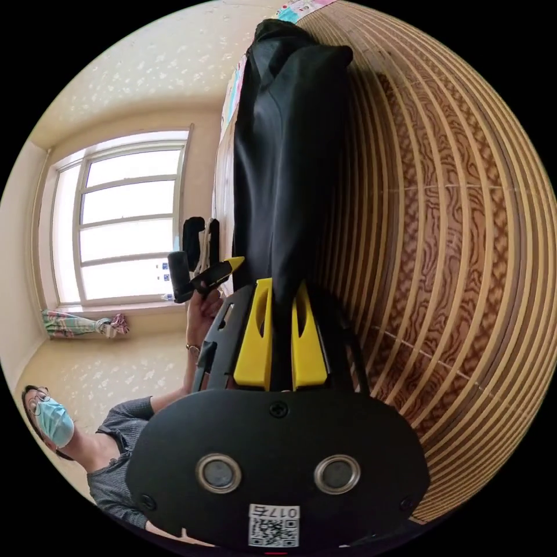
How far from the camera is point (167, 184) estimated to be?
4.247ft

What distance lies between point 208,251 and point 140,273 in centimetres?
129.9

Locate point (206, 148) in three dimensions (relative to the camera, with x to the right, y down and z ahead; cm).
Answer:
(-70.3, -134.6, 116.8)

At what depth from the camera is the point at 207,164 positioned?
4.068ft

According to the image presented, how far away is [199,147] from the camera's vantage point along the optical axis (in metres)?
1.142

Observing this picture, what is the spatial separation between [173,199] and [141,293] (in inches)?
44.16

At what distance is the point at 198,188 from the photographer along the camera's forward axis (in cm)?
130.6

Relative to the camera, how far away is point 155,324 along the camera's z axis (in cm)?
152.1

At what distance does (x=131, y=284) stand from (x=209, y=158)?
161.1 centimetres

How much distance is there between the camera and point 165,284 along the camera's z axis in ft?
5.136

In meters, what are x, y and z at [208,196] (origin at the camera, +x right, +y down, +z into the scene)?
(-0.680, -0.857, 1.366)

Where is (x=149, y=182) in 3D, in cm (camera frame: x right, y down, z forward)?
(-137.2, -109.7, 120.5)

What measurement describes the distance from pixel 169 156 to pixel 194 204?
0.725m

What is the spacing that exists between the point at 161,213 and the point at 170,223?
6.28 inches

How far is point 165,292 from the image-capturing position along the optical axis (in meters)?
1.589

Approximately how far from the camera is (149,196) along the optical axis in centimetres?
126.0

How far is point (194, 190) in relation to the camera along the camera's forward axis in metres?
1.302

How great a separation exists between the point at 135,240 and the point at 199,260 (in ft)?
4.135
